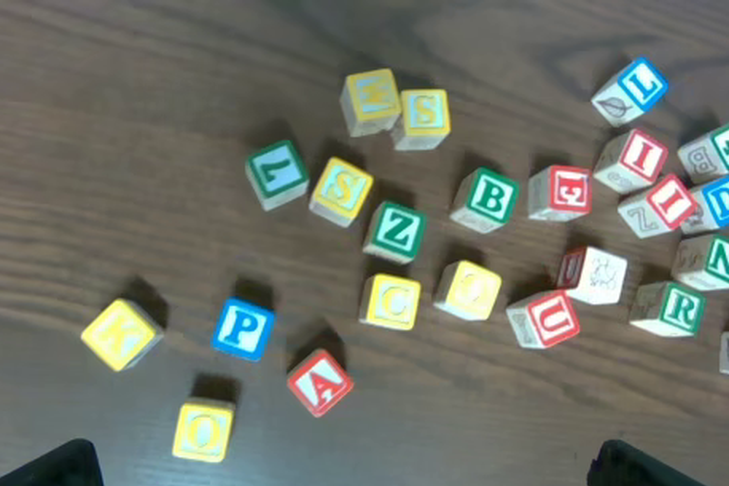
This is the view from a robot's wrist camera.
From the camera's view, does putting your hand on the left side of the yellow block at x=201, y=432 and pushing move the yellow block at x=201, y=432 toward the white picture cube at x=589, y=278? Yes
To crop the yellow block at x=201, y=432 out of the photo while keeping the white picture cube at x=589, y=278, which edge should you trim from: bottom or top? Bottom
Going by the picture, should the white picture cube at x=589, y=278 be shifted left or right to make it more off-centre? Right
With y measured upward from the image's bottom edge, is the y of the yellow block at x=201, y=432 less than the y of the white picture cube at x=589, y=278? Yes
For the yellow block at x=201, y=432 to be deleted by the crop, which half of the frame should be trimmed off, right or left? Left
